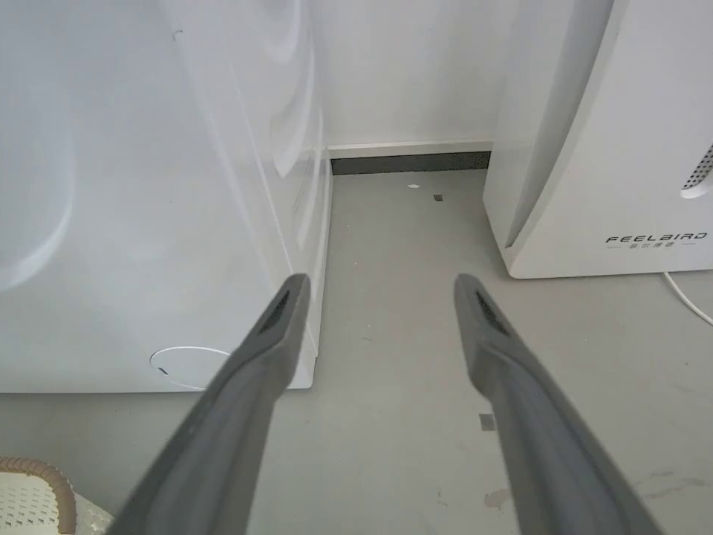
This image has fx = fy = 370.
From where this photo was taken, how far away is point (697, 374)?
1) 0.449 metres 2) 0.227 metres 3) 0.115 metres 4) 0.889 metres
Answer: 1)
Along the camera's optical axis, how much farther is point (410, 144) than point (353, 498)?
1) 0.383 metres 2) 0.584 metres
Answer: 1)
Given point (630, 174) and point (32, 394), return the one closer to the camera.
1) point (630, 174) 2) point (32, 394)
Answer: 1)
From this vantage point, how far off is point (266, 336)?
1) 0.059 metres 2) 0.040 metres 3) 0.027 metres 4) 0.088 metres
Answer: 4)
So is point (259, 105) further from the camera than 0.4 metres, would you say?
1) Yes 2) No
Answer: 2)
Between point (353, 498) and point (697, 374), what's the distance?
1) 2.548 metres 2) 0.470 metres 3) 0.826 metres 4) 1.451 metres
Answer: 2)
